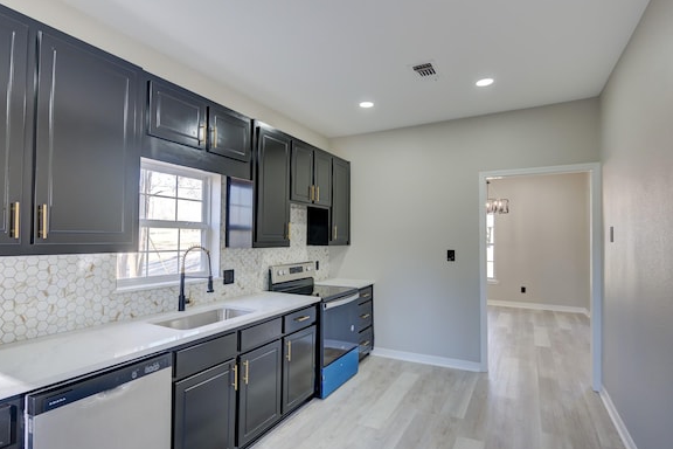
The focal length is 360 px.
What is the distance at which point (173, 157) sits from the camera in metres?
2.29

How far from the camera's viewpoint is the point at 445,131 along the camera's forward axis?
4.15m

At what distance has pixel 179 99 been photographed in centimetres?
231

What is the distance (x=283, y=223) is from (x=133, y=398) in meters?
1.91

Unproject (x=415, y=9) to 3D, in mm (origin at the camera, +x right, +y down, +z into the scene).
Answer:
(453, -1237, 2112)

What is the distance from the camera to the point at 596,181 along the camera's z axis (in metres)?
3.42

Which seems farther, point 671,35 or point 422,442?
point 422,442

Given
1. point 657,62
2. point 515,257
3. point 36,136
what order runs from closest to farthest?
1. point 36,136
2. point 657,62
3. point 515,257

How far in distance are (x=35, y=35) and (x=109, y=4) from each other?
584mm

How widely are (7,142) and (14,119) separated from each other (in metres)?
0.10

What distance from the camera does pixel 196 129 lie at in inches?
96.0

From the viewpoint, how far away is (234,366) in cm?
224

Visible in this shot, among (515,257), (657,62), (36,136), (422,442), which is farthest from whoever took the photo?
(515,257)

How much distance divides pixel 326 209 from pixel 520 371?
2728mm

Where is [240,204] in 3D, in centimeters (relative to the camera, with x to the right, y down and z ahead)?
(-80, -17, 298)

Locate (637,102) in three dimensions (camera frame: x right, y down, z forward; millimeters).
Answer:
(1883, -765, 2320)

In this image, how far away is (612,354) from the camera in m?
2.95

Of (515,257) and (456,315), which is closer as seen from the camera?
(456,315)

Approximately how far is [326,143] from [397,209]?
4.36ft

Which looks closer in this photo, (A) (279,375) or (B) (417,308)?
(A) (279,375)

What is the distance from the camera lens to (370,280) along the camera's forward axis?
4500 millimetres

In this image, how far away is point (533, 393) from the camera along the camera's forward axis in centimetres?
334

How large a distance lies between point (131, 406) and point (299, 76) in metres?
2.53
